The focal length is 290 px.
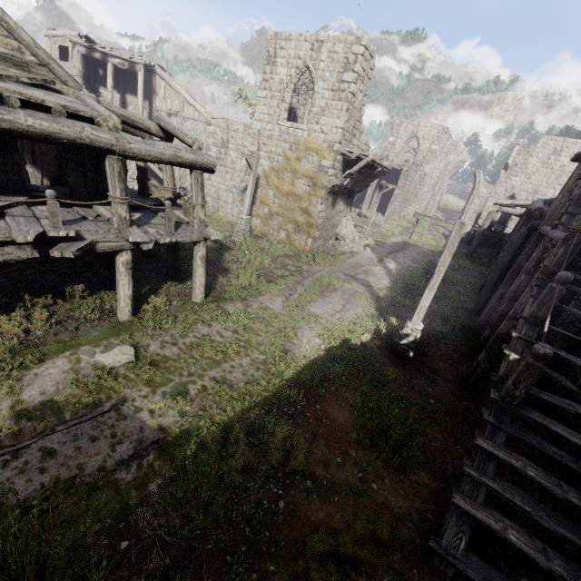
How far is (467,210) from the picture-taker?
33.7 m

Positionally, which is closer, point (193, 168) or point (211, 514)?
point (211, 514)

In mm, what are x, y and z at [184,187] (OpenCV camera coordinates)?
(-10137, -9876, 27844)

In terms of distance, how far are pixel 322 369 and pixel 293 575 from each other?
4.75 metres

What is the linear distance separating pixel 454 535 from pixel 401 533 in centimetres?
82

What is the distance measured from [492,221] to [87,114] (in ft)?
95.9

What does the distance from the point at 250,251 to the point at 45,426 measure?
11880 millimetres

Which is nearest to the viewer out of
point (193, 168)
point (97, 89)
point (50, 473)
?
point (50, 473)

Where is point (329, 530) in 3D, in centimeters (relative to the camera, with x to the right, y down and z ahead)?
(66, 399, 483)

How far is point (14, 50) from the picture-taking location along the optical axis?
694cm

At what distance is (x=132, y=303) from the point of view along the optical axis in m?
8.76

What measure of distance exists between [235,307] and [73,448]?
6.18 m

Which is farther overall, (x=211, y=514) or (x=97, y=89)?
(x=97, y=89)

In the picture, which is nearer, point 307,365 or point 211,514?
point 211,514

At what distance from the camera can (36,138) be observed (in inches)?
242

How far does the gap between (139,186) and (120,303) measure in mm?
6060

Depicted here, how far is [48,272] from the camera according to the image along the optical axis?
8820mm

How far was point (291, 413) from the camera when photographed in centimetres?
691

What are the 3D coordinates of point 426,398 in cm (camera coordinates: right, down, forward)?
(397, 317, 849)

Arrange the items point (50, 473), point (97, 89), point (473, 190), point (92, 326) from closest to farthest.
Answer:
1. point (50, 473)
2. point (92, 326)
3. point (97, 89)
4. point (473, 190)

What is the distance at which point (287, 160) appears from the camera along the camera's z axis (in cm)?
1783

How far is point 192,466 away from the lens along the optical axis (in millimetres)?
4902

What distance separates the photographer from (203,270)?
1020 cm
